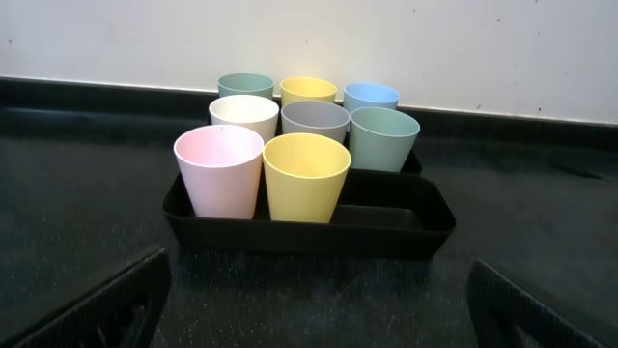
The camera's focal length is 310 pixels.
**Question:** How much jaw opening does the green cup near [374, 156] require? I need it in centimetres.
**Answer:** about 6.6 centimetres

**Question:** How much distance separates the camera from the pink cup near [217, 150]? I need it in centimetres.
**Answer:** about 30.5 centimetres

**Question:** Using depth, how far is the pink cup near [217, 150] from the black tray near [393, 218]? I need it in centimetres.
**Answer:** about 19.8 centimetres

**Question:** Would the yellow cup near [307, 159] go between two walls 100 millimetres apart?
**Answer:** yes

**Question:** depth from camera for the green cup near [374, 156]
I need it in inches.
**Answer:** about 13.1 inches

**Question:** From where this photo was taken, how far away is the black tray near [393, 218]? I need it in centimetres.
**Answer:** about 33.9 centimetres

